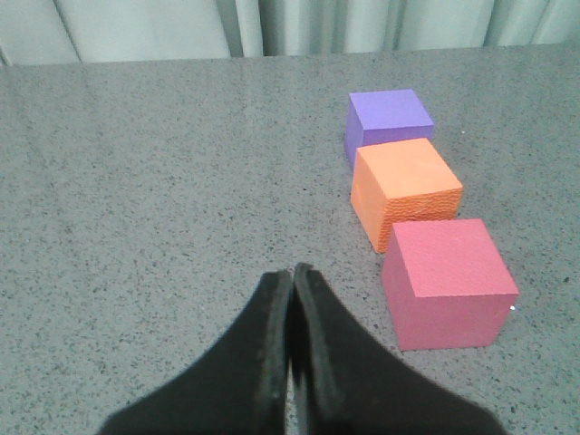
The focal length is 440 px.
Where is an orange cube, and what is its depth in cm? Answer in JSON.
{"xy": [403, 183], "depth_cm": 32.0}
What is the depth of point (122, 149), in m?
0.454
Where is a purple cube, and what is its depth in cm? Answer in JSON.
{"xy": [383, 117], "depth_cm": 38.6}
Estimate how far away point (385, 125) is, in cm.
37.6
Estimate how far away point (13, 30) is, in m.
0.560
